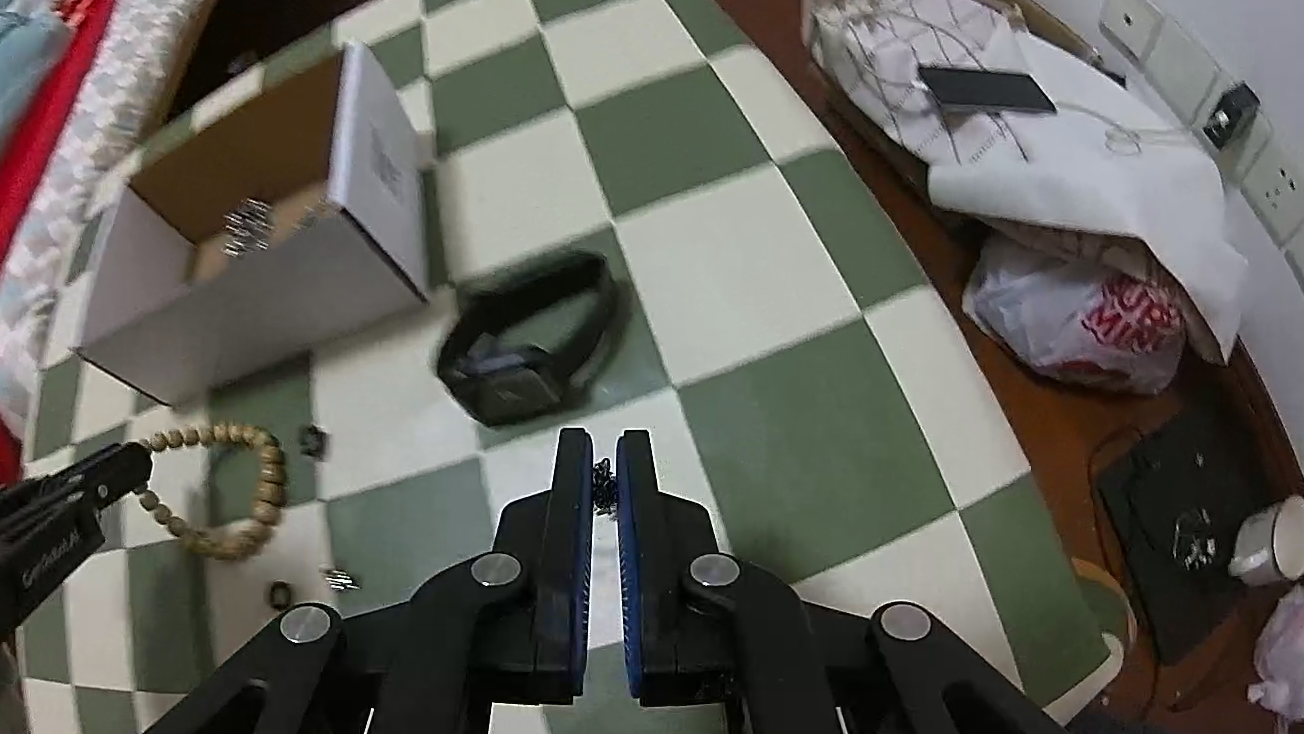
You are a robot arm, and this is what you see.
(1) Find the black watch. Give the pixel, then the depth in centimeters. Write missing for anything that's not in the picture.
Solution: (528, 351), 20.6 cm
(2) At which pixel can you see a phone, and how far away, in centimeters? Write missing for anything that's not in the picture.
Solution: (988, 91), 54.1 cm
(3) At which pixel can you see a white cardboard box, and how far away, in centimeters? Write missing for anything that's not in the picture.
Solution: (278, 311), 24.1 cm
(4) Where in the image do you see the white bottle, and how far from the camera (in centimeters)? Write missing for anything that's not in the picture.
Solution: missing
